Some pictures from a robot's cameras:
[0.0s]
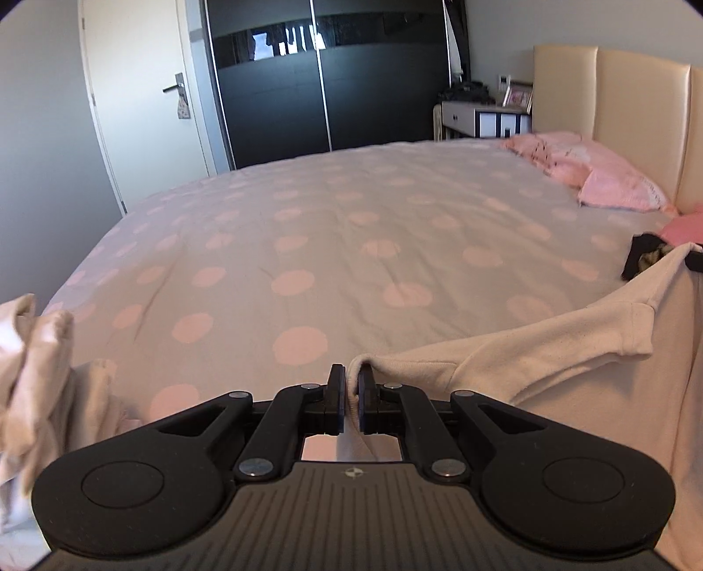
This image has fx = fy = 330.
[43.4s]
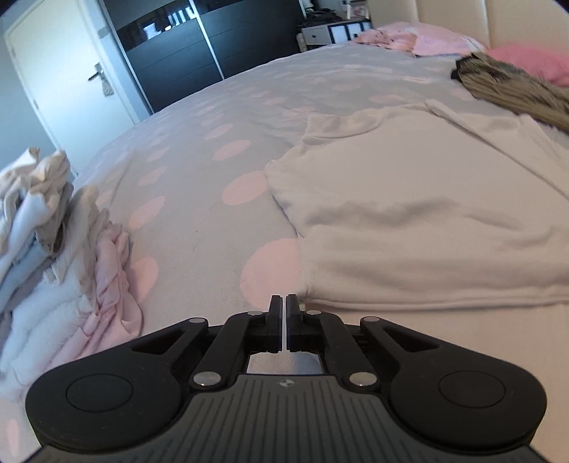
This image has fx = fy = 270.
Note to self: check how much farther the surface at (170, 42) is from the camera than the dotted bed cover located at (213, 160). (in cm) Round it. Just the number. 117
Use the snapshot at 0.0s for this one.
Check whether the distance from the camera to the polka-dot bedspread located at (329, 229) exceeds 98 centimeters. no
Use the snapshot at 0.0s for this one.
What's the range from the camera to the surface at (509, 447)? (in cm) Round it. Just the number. 6
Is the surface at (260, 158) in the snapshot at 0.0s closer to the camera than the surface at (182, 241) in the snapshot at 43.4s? no
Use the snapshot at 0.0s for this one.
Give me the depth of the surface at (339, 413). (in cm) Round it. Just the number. 10
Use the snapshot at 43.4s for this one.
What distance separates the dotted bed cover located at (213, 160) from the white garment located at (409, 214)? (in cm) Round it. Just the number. 35
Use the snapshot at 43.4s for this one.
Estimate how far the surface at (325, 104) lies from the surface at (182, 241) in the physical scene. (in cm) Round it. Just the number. 41
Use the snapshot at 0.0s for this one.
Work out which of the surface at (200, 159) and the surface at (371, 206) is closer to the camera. surface at (371, 206)
